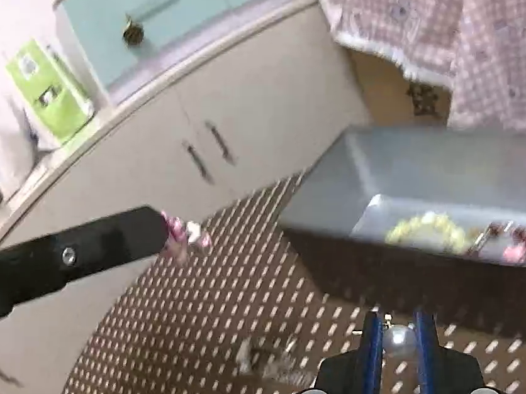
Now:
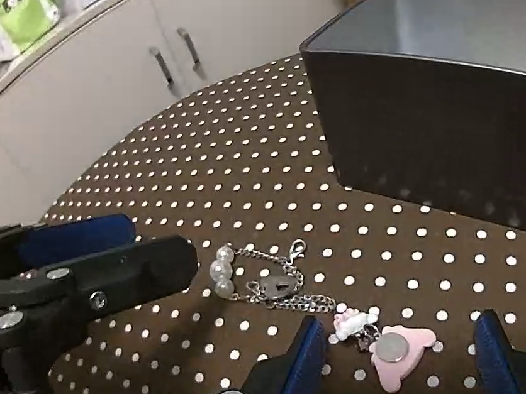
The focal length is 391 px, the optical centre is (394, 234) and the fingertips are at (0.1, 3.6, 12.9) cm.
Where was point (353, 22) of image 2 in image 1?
[320, 178]
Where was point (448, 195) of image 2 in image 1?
[391, 301]
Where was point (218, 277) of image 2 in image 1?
[241, 362]
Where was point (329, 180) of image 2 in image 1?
[314, 290]
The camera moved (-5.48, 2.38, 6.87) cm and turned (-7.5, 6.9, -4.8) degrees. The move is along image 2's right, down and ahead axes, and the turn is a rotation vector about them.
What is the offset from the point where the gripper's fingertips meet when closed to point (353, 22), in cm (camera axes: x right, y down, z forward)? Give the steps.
In image 1: (320, 178)
Lens distortion: too large to triangulate
Estimated depth ≈ 14.8 cm
Right of the camera ≈ -1.7 cm
Down from the camera ≈ -9.0 cm
From the fingertips = (right, down, depth) - fingertips = (-1.7, -9.0, 14.8) - (0.1, 3.6, 12.9) = (-1.8, -12.6, 1.9) cm
If I closed now, would that point be between the fingertips? no
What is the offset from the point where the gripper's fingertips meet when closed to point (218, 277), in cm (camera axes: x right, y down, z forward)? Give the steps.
In image 1: (241, 362)
Lens distortion: too large to triangulate
Estimated depth ≈ 14.4 cm
Right of the camera ≈ -7.0 cm
Down from the camera ≈ 1.7 cm
From the fingertips = (right, down, depth) - fingertips = (-7.0, 1.7, 14.4) - (0.1, 3.6, 12.9) = (-7.1, -1.9, 1.5) cm
If I closed now, would that point be between the fingertips? no
